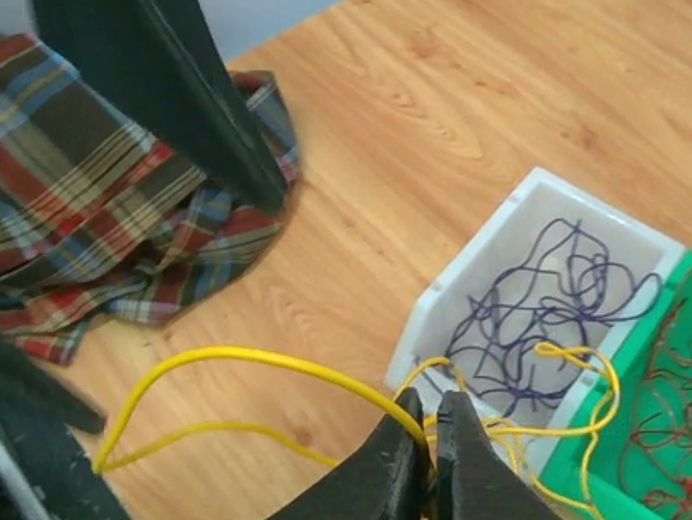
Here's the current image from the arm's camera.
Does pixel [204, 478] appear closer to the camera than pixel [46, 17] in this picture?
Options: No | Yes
No
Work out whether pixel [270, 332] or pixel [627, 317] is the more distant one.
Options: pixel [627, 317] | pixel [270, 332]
pixel [270, 332]
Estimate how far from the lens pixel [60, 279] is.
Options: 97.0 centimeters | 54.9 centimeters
54.9 centimeters
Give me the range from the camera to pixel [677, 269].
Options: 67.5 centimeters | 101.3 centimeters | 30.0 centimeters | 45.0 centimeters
45.0 centimeters
